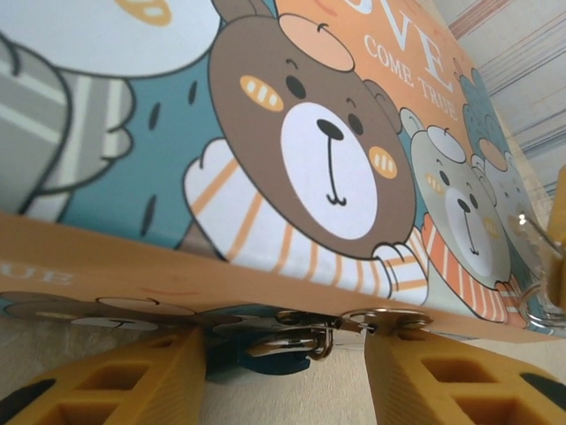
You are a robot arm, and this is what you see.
the surface at 313,408 compared to the surface at 386,112, nearer: the surface at 386,112
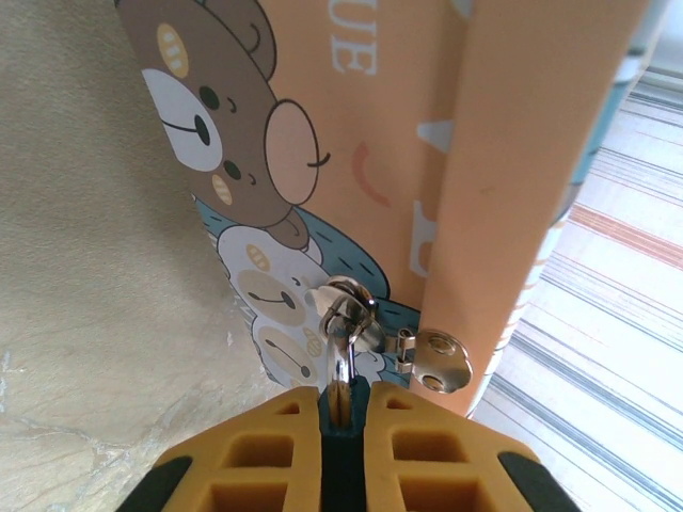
the surface at 237,280 compared to the surface at 122,34, nearer: the surface at 122,34
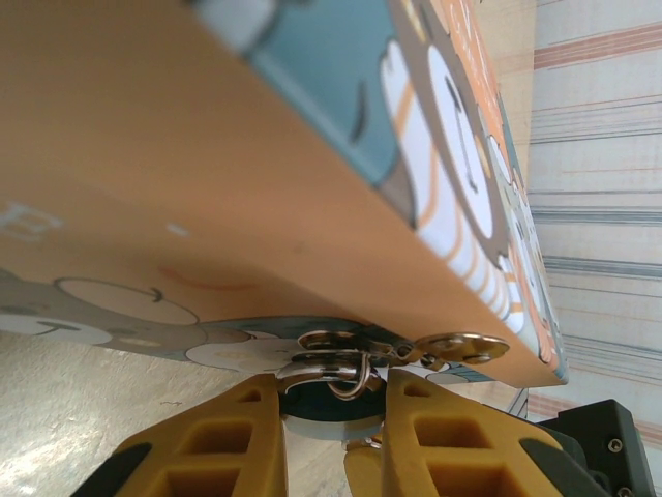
the surface at 351,479 compared to the surface at 27,461, nearer: the surface at 27,461
